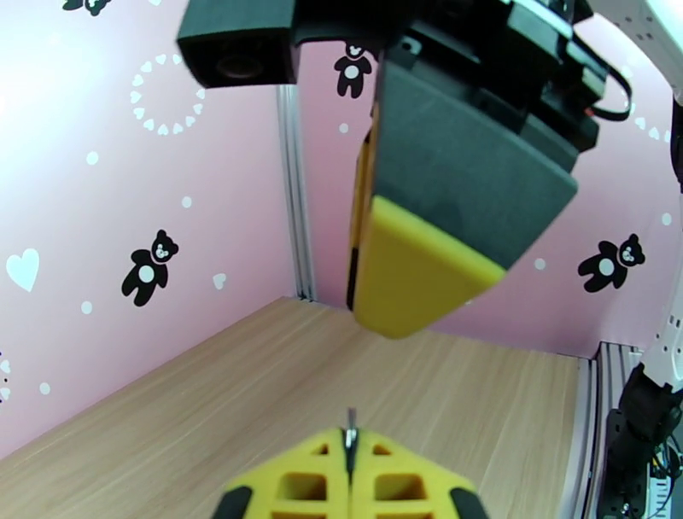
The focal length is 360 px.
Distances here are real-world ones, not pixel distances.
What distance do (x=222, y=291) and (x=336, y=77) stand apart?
0.54 m

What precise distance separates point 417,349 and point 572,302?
1.035ft

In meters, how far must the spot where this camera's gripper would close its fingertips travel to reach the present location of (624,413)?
0.40

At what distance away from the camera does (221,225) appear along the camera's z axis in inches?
28.67

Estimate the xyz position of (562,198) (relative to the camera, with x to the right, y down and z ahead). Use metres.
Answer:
(0.053, -0.017, 0.076)

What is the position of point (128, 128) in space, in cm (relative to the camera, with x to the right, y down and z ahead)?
(-40.0, -25.0, 51.2)

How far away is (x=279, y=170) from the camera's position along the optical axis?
85.0 cm

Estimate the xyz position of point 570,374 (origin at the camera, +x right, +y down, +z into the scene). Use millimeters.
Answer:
(366, 177, 484)

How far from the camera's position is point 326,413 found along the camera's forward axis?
1.586 ft

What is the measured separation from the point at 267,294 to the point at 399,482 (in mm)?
821

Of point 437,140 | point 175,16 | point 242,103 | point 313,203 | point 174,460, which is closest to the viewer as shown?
point 437,140

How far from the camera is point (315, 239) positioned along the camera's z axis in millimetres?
904

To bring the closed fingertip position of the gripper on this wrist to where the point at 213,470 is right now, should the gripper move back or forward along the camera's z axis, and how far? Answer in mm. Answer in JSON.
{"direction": "forward", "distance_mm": 285}

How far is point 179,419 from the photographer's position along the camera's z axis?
18.37 inches

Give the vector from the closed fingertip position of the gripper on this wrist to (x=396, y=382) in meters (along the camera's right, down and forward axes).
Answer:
(0.071, 0.133, 0.448)

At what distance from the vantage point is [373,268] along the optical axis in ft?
0.28

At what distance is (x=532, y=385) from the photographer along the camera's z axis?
48.1 cm

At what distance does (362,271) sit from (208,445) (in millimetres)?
459

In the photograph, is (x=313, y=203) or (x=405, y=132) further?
(x=313, y=203)

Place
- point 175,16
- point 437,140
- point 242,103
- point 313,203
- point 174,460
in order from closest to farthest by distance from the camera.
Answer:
point 437,140 → point 174,460 → point 175,16 → point 242,103 → point 313,203

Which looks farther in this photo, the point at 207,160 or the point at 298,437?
the point at 207,160

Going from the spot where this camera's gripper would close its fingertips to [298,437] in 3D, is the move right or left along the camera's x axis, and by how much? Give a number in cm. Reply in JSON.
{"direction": "left", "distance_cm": 7.1}

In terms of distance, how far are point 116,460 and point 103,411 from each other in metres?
0.14

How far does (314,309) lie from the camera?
815 millimetres

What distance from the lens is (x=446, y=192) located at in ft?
0.25

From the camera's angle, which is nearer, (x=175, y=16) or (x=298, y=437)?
(x=298, y=437)
